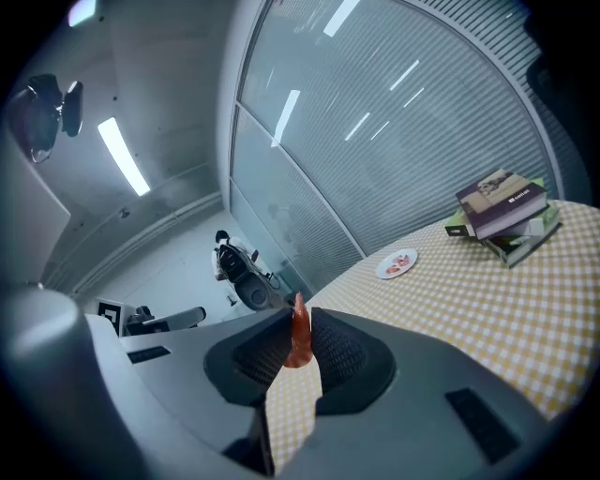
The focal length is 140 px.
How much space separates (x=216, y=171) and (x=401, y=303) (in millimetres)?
2853

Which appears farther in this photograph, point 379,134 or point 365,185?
point 365,185

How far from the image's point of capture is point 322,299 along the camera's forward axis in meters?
0.59

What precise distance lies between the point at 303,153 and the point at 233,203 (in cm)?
187.6

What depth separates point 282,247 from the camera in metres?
1.77

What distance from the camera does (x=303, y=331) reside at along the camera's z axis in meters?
0.10

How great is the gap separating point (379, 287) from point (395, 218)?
0.43 m

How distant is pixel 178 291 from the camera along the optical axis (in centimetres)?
205.8

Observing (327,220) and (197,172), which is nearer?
(327,220)

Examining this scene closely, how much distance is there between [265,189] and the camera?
137.1 cm

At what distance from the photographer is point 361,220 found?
80.9cm

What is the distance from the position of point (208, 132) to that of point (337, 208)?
2.26m

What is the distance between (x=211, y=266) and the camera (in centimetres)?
244.1

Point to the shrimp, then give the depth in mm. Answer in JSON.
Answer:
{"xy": [298, 340], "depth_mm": 95}

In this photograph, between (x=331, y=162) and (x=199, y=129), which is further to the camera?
(x=199, y=129)

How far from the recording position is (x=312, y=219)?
111.1 centimetres

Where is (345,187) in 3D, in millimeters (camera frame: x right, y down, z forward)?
(255, -295, 771)

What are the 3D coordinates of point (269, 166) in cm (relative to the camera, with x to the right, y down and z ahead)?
(-27.4, -63.1, 113.5)
